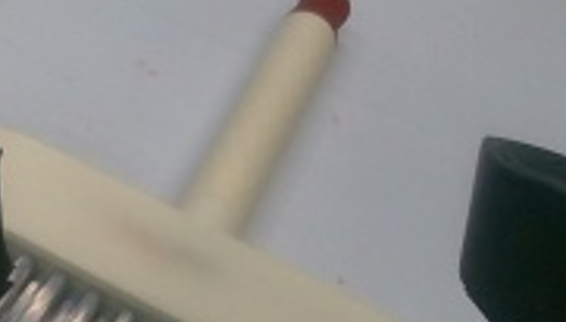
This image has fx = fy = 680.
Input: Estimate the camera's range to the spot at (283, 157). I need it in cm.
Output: approximately 24.2 centimeters
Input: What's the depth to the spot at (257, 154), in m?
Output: approximately 0.236 meters
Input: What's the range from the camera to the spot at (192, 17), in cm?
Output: approximately 27.8 centimeters
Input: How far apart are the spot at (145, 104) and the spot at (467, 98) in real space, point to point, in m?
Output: approximately 0.141 meters
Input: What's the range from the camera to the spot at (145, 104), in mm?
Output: approximately 237 millimeters
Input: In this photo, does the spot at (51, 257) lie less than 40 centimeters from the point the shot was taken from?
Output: yes
